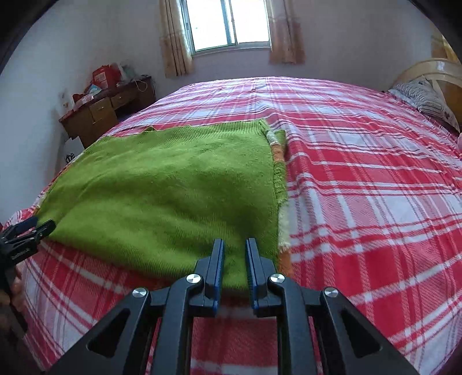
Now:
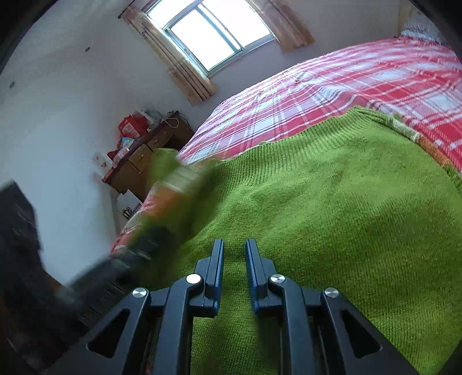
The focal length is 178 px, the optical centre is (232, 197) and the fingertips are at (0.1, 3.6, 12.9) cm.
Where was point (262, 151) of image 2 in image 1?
[181, 130]
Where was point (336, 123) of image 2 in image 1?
[238, 125]
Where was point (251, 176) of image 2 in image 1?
[165, 143]
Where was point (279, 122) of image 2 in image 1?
[211, 115]
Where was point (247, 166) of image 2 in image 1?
[167, 137]
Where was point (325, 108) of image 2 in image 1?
[248, 116]
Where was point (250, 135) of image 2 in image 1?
[186, 118]
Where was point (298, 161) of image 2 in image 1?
[194, 140]
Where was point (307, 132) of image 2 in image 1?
[216, 126]
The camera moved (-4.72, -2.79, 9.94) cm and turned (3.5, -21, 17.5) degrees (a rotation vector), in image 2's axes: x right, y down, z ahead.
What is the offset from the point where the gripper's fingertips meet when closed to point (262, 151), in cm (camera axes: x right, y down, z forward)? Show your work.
Match in image 1: (181, 130)
Lens distortion: too large to triangulate
Estimated depth ≈ 21.9 cm
Right of the camera ≈ 3.8 cm
Down from the camera ≈ -5.9 cm
Offset = (right, down, depth) − fingertips = (3.8, -5.9, 21.9) − (0.1, 3.6, 12.9) = (3.7, -9.5, 9.0) cm
Between the fingers? no
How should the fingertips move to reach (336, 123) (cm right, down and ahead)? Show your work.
Match in image 1: (238, 125)
Lens distortion: too large to triangulate
Estimated depth ≈ 16.9 cm
Right of the camera ≈ 12.1 cm
Down from the camera ≈ -8.8 cm
Offset = (right, down, depth) − fingertips = (12.1, -8.8, 16.9) − (0.1, 3.6, 12.9) = (12.0, -12.4, 4.0) cm
Between the fingers? no
